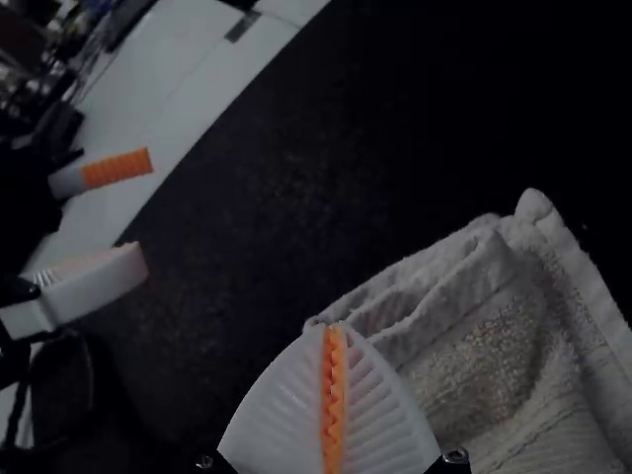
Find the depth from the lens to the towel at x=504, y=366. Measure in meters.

0.152 m

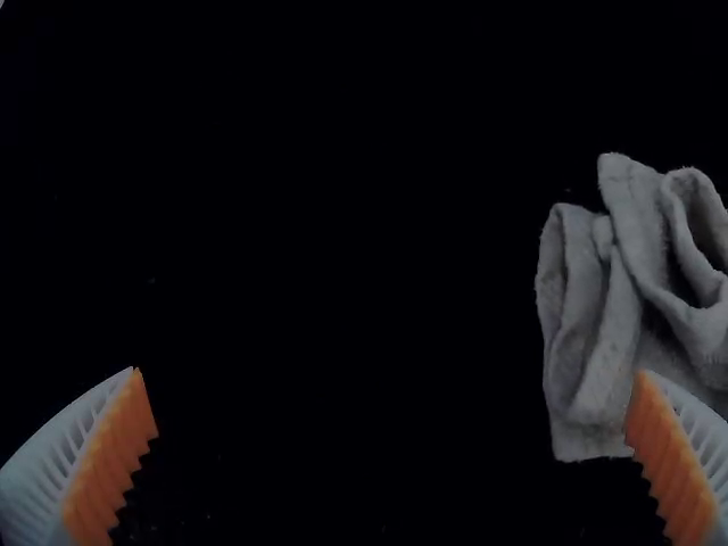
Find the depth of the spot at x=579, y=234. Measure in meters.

0.202 m

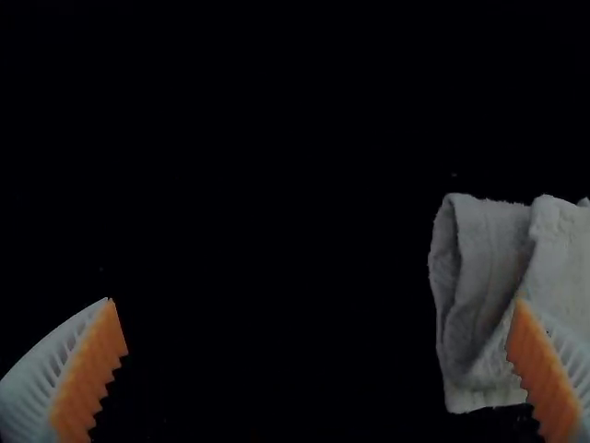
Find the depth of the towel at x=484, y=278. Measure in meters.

0.179 m

